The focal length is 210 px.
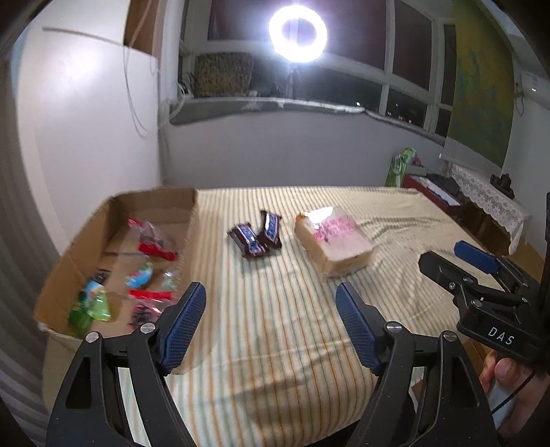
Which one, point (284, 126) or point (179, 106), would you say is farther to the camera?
point (284, 126)

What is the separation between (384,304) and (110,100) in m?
0.62

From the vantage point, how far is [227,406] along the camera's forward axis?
12.5cm

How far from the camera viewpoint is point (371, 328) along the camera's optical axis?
7.0 cm

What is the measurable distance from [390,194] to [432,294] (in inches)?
12.91

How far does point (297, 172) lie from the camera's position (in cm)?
88.8

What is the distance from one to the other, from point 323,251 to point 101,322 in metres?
0.28

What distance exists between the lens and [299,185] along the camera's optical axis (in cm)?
92.5

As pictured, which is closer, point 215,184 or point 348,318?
point 348,318

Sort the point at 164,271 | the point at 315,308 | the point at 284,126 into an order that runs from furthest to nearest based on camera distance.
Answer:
the point at 284,126, the point at 164,271, the point at 315,308

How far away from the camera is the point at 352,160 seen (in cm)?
89.8

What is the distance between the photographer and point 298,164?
86.6 centimetres

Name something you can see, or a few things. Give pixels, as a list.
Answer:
- cardboard box (69, 261)

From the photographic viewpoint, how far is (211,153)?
76.8 centimetres

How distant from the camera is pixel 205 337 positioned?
0.588ft

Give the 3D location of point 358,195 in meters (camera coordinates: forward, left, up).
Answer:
(0.462, -0.203, 0.077)

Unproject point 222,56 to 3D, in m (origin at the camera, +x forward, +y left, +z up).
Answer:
(1.023, 0.316, 1.126)

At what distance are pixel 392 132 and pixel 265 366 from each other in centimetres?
108.5
